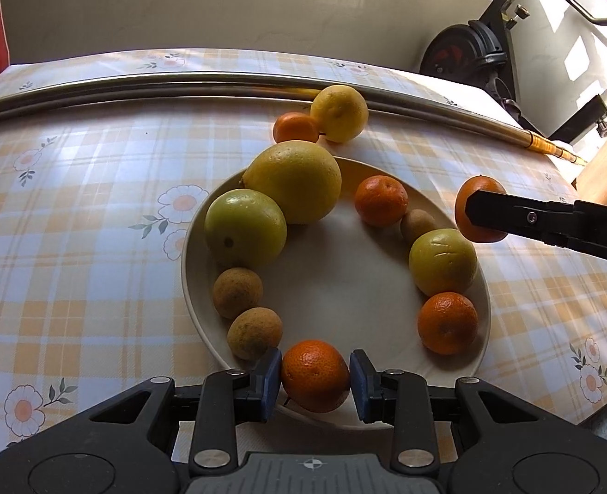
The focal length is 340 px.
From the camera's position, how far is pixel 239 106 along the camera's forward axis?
0.330 meters

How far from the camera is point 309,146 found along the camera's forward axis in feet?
0.682

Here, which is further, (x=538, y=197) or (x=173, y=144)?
(x=538, y=197)

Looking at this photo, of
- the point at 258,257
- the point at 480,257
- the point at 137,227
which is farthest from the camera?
the point at 480,257

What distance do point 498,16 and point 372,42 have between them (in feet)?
2.052

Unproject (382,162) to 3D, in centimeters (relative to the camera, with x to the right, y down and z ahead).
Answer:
(7.4, -8.1, 31.5)

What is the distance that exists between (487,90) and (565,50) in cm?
47.3

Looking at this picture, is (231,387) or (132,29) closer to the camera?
(231,387)

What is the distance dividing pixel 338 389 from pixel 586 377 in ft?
0.837

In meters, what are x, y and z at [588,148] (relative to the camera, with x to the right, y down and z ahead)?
(0.714, -0.270, 0.626)

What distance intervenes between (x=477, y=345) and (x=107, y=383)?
210 millimetres

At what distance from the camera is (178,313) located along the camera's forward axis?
7.10 inches

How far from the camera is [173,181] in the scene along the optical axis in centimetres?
24.5

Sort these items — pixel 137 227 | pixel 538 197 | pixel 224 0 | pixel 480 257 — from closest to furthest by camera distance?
1. pixel 137 227
2. pixel 480 257
3. pixel 538 197
4. pixel 224 0

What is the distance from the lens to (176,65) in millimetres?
386

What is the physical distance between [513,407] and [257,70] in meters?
0.448

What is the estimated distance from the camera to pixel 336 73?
448mm

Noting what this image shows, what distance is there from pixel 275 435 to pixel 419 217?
6.75 inches

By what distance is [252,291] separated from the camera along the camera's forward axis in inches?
6.72

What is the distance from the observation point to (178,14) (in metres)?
1.117

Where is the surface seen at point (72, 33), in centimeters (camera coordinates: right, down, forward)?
(-98.5, -93.4, 100.7)

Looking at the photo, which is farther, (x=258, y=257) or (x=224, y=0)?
(x=224, y=0)

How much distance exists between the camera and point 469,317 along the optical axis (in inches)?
6.95
